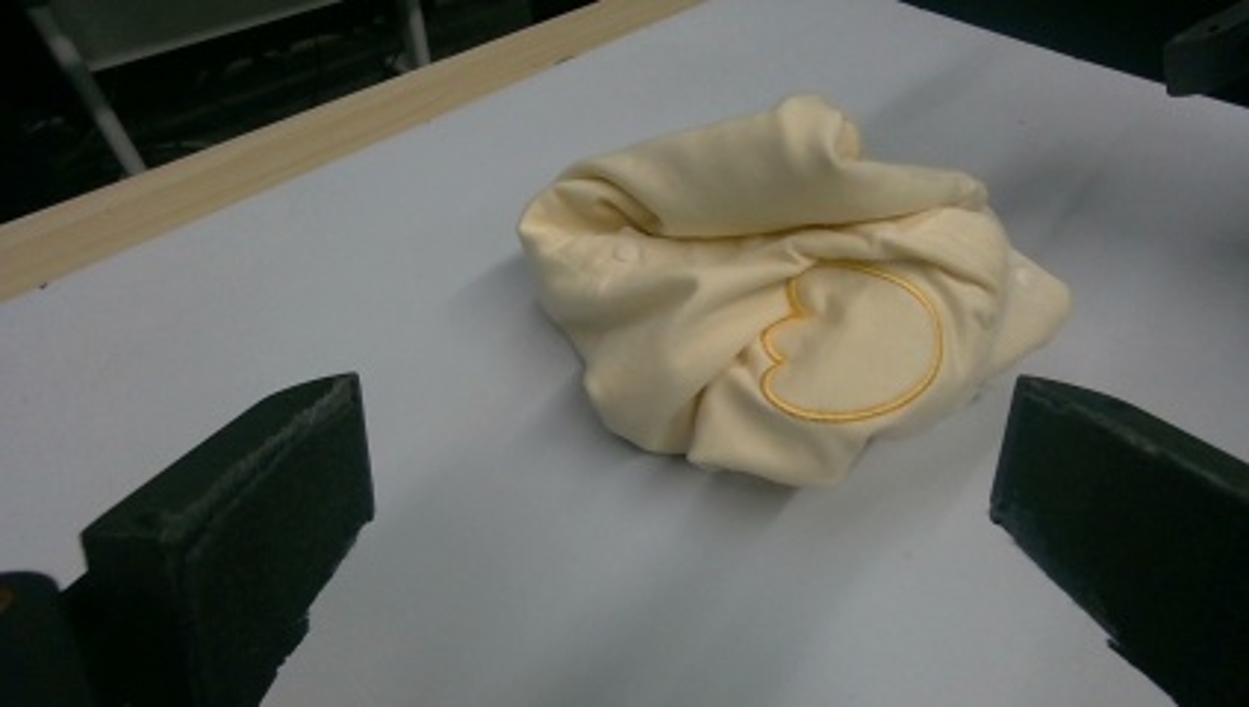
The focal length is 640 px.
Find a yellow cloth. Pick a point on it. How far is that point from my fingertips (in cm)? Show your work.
Where the fingertips would meet: pixel (679, 396), depth ≈ 11.4 cm
Yellow cloth: pixel (790, 296), depth ≈ 21.4 cm
Ahead = object depth − fingertip depth = 21.4 − 11.4 = 10.0 cm
Right of the fingertips ≈ 4.6 cm
Down from the fingertips ≈ -2.7 cm
Distance = √(ahead² + right² + down²) = √(10.0² + 4.6² + (-2.7)²) = 11.3 cm
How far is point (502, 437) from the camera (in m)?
0.235
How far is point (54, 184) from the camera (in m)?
1.367
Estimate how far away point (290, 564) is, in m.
0.068
